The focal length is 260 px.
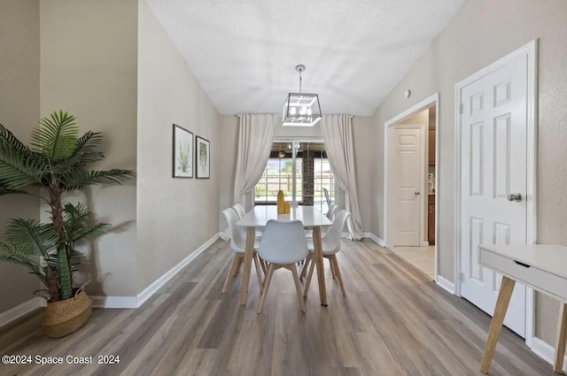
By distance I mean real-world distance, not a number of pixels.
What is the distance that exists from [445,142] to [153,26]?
10.6 feet

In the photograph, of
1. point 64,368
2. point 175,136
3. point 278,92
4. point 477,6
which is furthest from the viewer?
point 278,92

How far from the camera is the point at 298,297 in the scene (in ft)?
7.56

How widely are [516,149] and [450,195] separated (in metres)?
0.84

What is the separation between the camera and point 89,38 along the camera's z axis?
225cm

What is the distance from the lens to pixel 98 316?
6.99 feet

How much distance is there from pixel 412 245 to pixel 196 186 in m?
3.67

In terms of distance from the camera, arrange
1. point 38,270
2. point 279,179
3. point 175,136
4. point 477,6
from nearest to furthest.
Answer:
point 38,270 → point 477,6 → point 175,136 → point 279,179

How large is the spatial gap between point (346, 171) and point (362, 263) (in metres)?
1.98

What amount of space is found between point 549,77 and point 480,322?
1.83 meters

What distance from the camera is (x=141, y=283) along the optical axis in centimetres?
236

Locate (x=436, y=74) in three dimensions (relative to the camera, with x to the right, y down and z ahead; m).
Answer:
(1.73, -1.28, 2.92)

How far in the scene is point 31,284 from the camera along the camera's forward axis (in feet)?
7.29

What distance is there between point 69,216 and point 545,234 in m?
3.57

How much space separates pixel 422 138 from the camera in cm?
435

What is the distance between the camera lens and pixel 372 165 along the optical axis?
4.99 m

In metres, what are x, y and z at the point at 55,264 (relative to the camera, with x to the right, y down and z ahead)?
(-1.77, 0.60, 2.00)

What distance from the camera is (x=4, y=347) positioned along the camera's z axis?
1719 millimetres

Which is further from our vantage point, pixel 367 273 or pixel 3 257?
pixel 367 273

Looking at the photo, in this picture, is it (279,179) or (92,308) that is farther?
(279,179)

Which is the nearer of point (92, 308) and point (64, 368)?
point (64, 368)

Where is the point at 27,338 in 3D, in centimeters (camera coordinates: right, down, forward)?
(-181, 107, 183)

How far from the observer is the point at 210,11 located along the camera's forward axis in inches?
103
